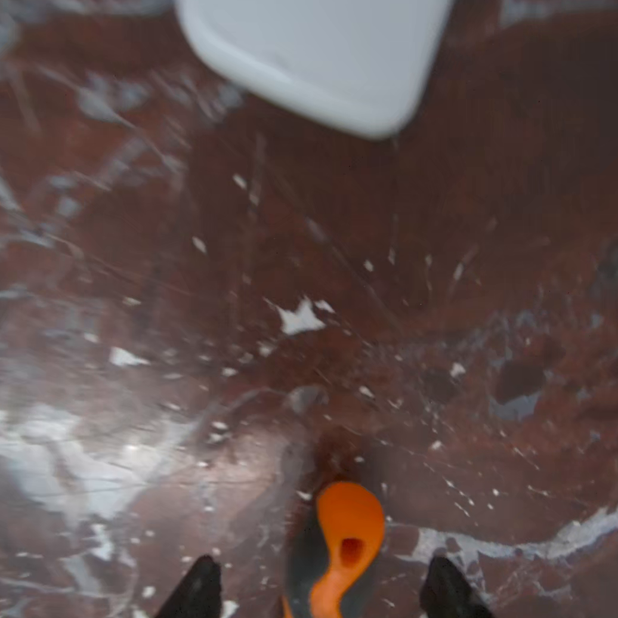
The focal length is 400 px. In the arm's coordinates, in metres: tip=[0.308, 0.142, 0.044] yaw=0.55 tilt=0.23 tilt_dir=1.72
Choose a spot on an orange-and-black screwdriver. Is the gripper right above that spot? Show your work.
Orange-and-black screwdriver: pixel (334, 549)
Going straight down, the gripper lands at: (305, 513)
Error right in the picture ≈ 0.008 m
Error up in the picture ≈ -0.005 m
Picture right, in the arm's axes = (cos(yaw), sin(yaw)) = (cos(0.55), sin(0.55)) = (0.853, 0.523)
Picture up, in the arm's axes = (-sin(yaw), cos(yaw)) = (-0.523, 0.853)
Move = error right · picture right + error up · picture up = 0.008 · (0.853, 0.523) + (-0.005) · (-0.523, 0.853) = (0.009, 0.000) m
New position = tip + move = (0.308, 0.142) + (0.009, 0.000) = (0.317, 0.142) m
Distance to move = √(0.009² + 0.000²) = 0.009 m
Lined up (within 0.02 m)? 0.009 < 0.02, so yes
